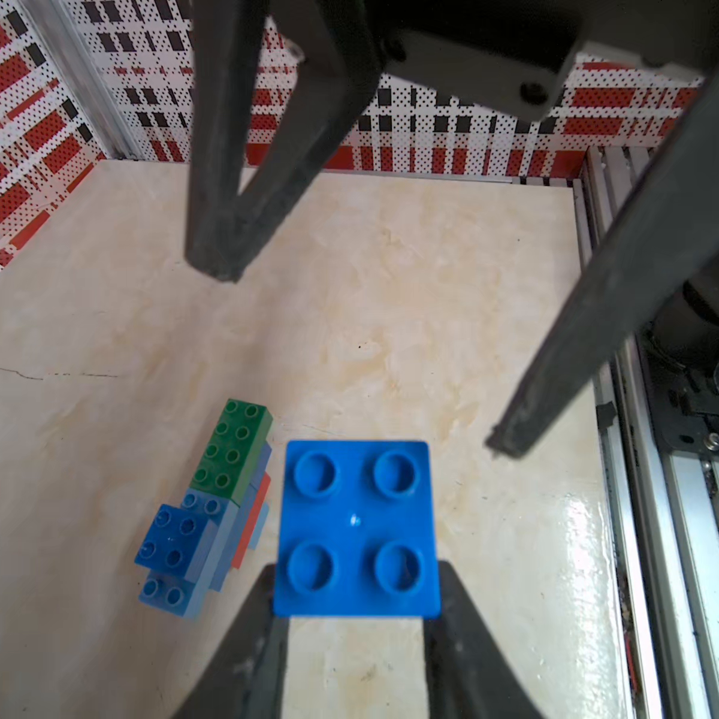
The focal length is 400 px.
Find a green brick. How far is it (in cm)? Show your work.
Pixel: (229, 460)
Edge pixels: (209, 439), (257, 458)
Apparent span = √((257 − 209)² + (458 − 439)²) = 52 px
True span ≈ 3.7 cm
Depth = focal length × true span / apparent span = 400 × 3.7 / 52 = 28.5 cm
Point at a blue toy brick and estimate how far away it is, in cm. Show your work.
Pixel: (357, 520)
Edge pixels: (280, 528), (433, 529)
Apparent span = √((433 − 280)² + (529 − 528)²) = 153 px
True span ≈ 3.1 cm
Depth = focal length × true span / apparent span = 400 × 3.1 / 153 = 8.1 cm
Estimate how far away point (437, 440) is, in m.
0.351
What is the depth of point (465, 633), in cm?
7.2
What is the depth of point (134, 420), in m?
0.387
